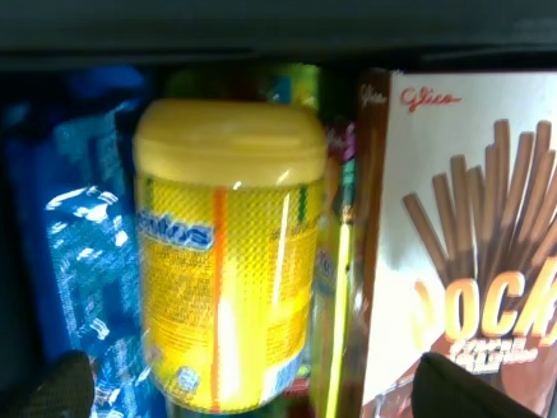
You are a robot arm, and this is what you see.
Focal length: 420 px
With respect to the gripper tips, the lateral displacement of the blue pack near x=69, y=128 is 50 millimeters to the left.
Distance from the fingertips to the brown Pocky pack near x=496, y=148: 81 millimeters.
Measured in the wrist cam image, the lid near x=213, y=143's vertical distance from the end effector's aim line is 46 millimeters up.
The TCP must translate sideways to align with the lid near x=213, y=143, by 8 millimeters to the left.
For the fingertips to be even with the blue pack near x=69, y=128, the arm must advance 47 millimeters.
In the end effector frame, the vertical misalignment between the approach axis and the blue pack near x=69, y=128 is 46 millimeters up.
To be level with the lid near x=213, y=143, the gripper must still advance 28 millimeters.
